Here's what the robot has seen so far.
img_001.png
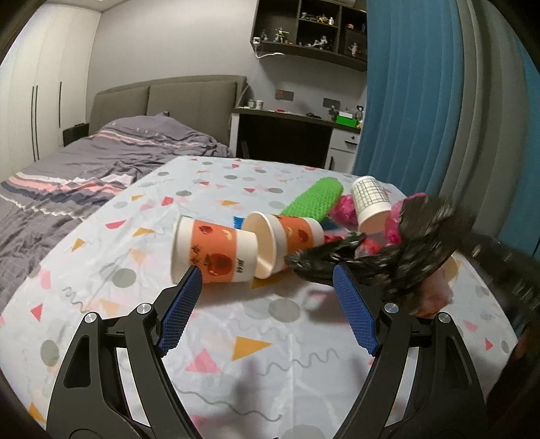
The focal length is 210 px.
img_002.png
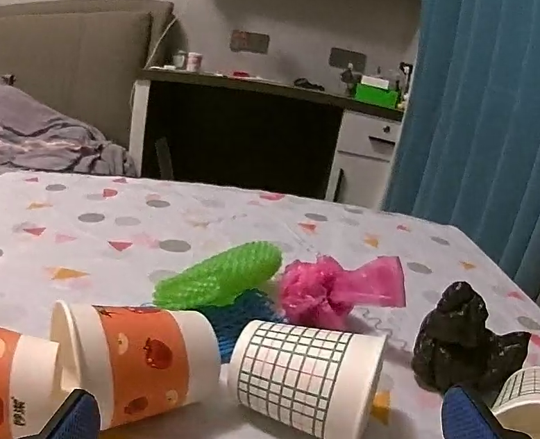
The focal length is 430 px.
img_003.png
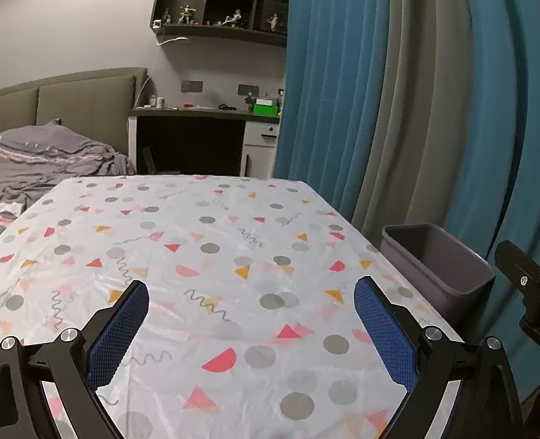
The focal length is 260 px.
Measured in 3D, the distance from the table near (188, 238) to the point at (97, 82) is 168.0 cm.
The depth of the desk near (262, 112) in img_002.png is 154.4 cm.
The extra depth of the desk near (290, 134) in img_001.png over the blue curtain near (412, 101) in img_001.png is 83.5 cm.
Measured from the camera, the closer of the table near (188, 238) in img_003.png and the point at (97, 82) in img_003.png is the table near (188, 238) in img_003.png.
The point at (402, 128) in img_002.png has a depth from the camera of 135.9 cm.
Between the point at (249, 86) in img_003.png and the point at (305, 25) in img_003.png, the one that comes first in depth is the point at (305, 25) in img_003.png.
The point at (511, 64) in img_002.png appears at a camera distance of 78.8 cm.
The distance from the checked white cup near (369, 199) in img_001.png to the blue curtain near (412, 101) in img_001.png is 82.7 cm.
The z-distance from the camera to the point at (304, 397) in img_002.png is 19.4 cm.
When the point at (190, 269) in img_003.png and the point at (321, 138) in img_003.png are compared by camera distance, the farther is the point at (321, 138) in img_003.png.
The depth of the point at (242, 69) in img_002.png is 184.8 cm.
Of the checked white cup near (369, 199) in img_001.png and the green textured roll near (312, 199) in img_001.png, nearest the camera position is the checked white cup.
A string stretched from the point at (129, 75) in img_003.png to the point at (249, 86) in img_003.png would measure 94.9 cm.
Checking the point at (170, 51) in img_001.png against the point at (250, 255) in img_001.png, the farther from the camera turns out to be the point at (170, 51) in img_001.png.
